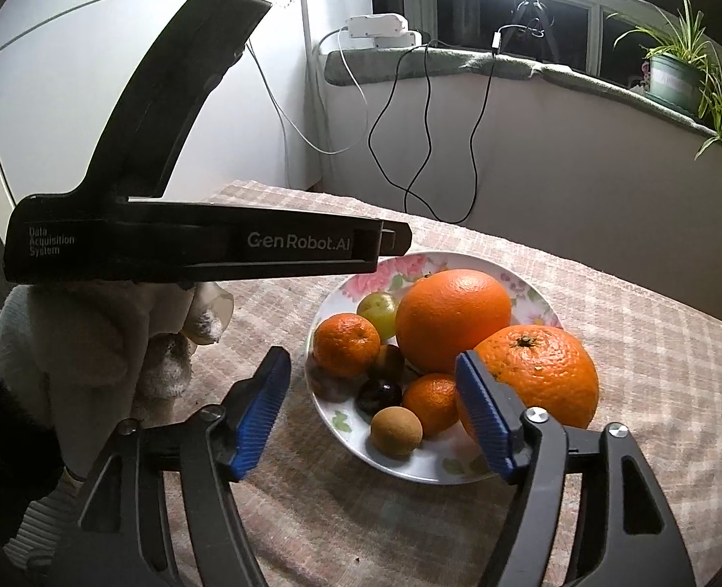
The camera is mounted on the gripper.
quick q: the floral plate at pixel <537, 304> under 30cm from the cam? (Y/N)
Y
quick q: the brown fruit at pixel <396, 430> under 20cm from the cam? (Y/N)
Y
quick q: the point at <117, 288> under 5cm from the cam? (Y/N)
N
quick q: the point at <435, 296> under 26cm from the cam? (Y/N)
Y
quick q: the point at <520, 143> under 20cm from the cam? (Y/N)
N
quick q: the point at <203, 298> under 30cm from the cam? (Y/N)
Y
